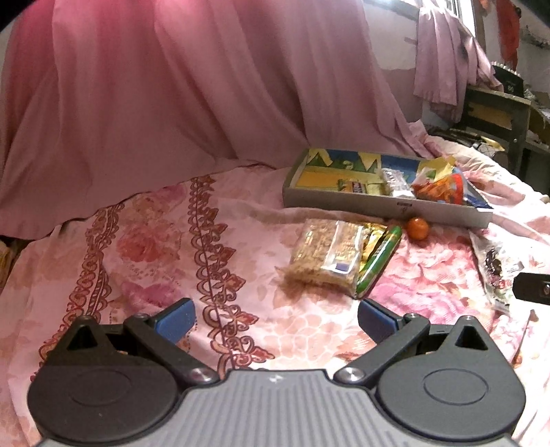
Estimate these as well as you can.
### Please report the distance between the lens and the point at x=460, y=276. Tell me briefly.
Maybe 10.6 inches.

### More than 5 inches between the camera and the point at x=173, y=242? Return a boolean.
true

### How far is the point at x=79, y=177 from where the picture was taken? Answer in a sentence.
The point at x=79, y=177 sits about 17.0 inches away.

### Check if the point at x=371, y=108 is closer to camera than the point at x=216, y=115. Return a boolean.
false

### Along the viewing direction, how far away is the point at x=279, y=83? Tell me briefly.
Depth: 22.9 inches.

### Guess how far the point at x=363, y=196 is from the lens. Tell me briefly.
Somewhere near 14.1 inches.

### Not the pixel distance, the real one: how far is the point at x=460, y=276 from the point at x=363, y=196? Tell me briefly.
Somewhere around 7.2 inches.

